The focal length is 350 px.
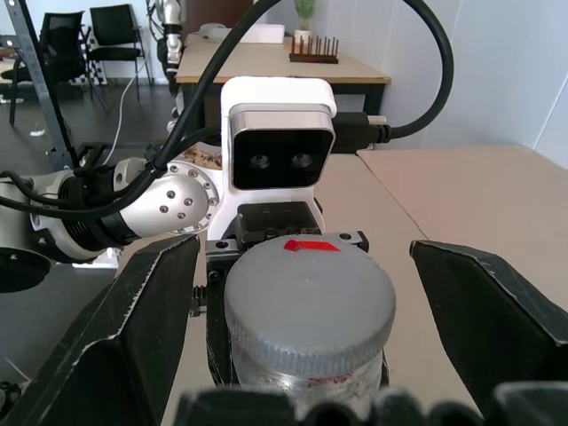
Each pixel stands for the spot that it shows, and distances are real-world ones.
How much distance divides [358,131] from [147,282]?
0.390 ft

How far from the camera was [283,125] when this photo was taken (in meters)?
0.131

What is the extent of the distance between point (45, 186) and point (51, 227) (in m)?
0.030

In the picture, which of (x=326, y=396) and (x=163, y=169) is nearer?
(x=326, y=396)

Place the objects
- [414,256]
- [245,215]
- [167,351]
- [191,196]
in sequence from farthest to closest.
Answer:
[191,196] > [245,215] > [414,256] > [167,351]

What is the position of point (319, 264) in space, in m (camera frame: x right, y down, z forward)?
(0.011, 0.015, 0.101)

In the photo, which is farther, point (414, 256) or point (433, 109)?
point (433, 109)

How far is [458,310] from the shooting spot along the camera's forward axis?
80 mm

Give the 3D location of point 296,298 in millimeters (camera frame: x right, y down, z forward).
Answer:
(5, 22, 90)

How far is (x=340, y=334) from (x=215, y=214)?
117 millimetres

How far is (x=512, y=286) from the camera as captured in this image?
0.067 m

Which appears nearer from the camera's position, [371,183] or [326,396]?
[326,396]

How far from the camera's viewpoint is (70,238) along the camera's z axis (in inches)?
9.58

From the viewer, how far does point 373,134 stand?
16.1cm

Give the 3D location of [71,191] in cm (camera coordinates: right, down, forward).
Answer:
(-14.0, -1.4, 23.5)

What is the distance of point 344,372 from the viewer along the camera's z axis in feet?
0.263

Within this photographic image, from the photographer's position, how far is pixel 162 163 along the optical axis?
0.161m

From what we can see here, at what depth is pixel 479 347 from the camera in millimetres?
74

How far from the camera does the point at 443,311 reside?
0.086 metres

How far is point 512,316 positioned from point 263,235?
0.098 metres

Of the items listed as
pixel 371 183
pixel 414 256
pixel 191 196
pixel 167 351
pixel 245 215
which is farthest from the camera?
pixel 371 183

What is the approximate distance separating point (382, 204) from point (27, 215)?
1.488 feet

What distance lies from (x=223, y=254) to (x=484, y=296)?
97mm
